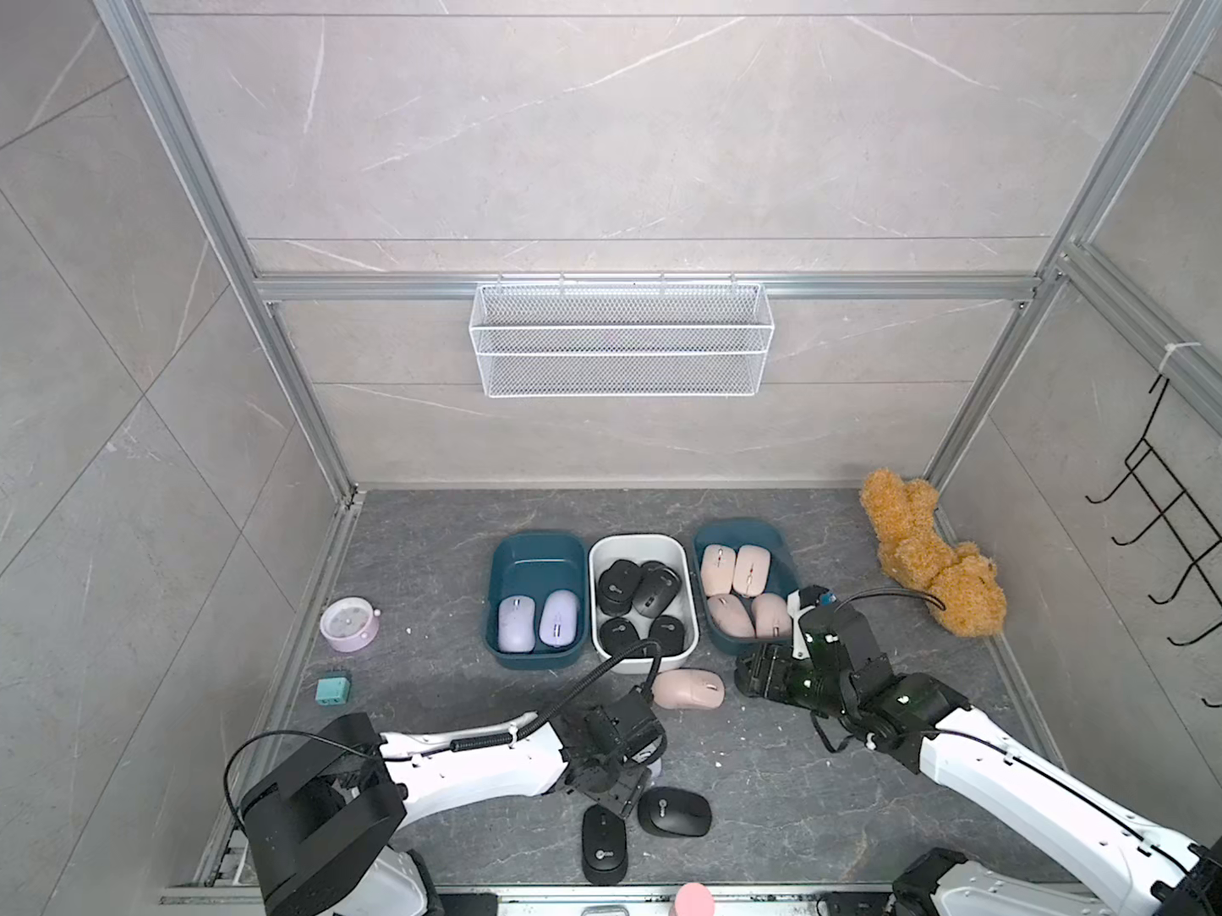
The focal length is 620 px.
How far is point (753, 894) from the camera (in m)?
0.79
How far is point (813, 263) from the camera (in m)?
0.93
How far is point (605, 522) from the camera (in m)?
1.17
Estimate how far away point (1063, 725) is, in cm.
93.2
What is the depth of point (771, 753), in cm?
89.4
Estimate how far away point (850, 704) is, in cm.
60.8
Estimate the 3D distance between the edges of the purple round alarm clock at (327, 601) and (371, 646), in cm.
11.4
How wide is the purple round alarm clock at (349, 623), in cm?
9.5
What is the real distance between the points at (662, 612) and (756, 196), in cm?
62.8
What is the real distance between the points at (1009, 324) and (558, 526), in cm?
83.0
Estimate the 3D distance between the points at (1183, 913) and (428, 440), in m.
1.16
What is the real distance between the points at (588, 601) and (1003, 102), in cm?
86.2
